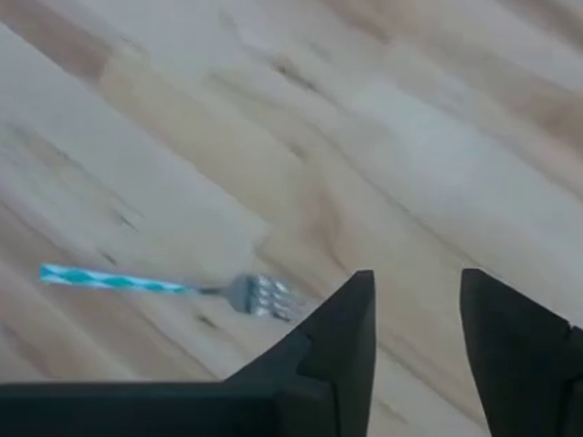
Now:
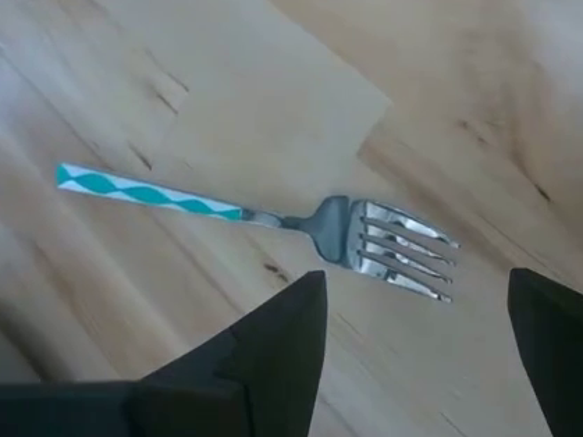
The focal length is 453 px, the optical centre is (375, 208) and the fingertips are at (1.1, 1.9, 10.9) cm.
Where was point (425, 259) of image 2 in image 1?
[287, 304]
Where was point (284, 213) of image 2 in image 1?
[208, 286]
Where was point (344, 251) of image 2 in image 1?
[248, 304]
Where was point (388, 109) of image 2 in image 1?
[266, 229]
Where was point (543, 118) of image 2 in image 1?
[338, 234]
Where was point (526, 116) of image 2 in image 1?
[331, 233]
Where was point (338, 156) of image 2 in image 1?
[240, 253]
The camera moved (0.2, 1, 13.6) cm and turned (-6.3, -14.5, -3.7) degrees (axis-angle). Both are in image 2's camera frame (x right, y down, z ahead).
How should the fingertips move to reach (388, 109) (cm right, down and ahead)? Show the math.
Same point in image 1: (266, 229)
Lens distortion: small
With the camera's turn undone = (266, 229) rotated by (6.3, 14.5, 3.7) degrees = (383, 176)
Disparity in y = 176 − 109 = 67 px
Pixels from centre = 176 − 208 = -32 px
Depth = (focal length × move down − pixels from centre × move ahead) ÷ disparity = (453 × 1 − (-32) × 13.6) ÷ 67 = (453 − (-435.2)) ÷ 67 = 888.2 ÷ 67 = 13.3 cm
Right of the camera = (x − centre x) × depth ÷ focal length = (388 − 375) × 13.3 ÷ 453 = 0.4 cm
Down from the camera = (y − centre y) × depth ÷ focal length = (109 − 208) × 13.3 ÷ 453 = -2.9 cm
Offset = (right, down, depth) − fingertips = (0.4, -2.9, 13.3) − (1.1, 1.9, 10.9) = (-0.7, -4.8, 2.4) cm
Between the fingers? no
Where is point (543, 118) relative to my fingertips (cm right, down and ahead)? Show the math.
Same point in image 1: (338, 234)
Lens distortion: small
With the camera's turn undone = (338, 234) rotated by (6.3, 14.5, 3.7) degrees = (454, 185)
Disparity in x = 454 − 543 = -89 px
Pixels from centre = 454 − 375 = 79 px
Depth = (focal length × move right − pixels from centre × move ahead) ÷ disparity = (453 × 0.2 − 79 × 13.6) ÷ (-89) = (90.6 − 1074.4) ÷ (-89) = -983.8 ÷ (-89) = 11.1 cm
Right of the camera = (x − centre x) × depth ÷ focal length = (543 − 375) × 11.1 ÷ 453 = 4.1 cm
Down from the camera = (y − centre y) × depth ÷ focal length = (118 − 208) × 11.1 ÷ 453 = -2.2 cm
Offset = (right, down, depth) − fingertips = (4.1, -2.2, 11.1) − (1.1, 1.9, 10.9) = (3.0, -4.1, 0.2) cm
Between the fingers? no
